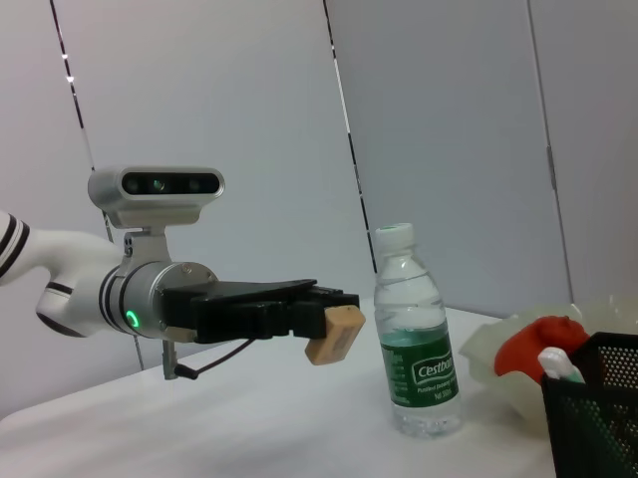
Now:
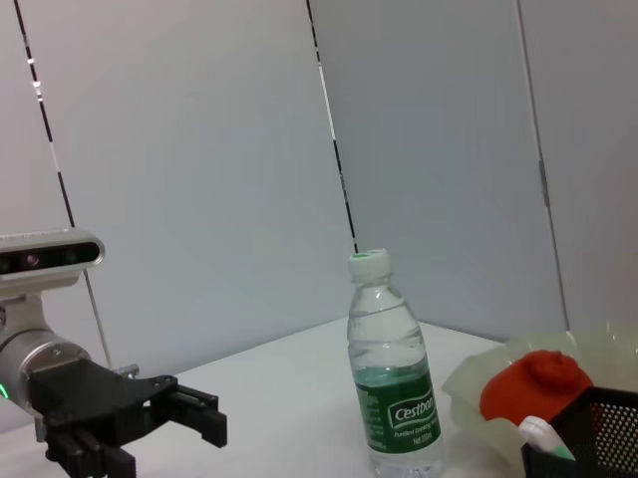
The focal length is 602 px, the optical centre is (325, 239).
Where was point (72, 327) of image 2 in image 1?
hidden
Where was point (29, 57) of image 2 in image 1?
[63, 52]
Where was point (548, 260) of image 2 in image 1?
[555, 241]
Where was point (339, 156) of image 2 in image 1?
[353, 149]
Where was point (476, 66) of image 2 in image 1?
[487, 60]
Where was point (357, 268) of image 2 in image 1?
[384, 239]
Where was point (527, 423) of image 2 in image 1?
[546, 352]
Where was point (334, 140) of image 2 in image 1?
[349, 134]
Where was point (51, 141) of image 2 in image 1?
[84, 132]
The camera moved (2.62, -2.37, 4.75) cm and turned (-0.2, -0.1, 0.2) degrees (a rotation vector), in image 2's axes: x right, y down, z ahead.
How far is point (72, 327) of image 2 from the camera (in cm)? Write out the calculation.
In image 1: hidden, so can't triangulate
Estimated depth ≈ 83.5 cm
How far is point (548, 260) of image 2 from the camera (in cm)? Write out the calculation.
In image 1: (555, 241)
Lens distortion: small
Without the rotation = (555, 241) rotated by (0.2, 0.1, -0.2) degrees = (556, 238)
Disparity in y = 238 − 260 = -22 px
Pixels from centre = 238 − 239 = -1 px
Depth = (focal length × move down − pixels from centre × move ahead) / disparity = (602 × (-2.37) − (-1) × 4.75) / (-22) = (-1426.74 − (-4.75)) / (-22) = -1421.99 / (-22) = 64.6 cm
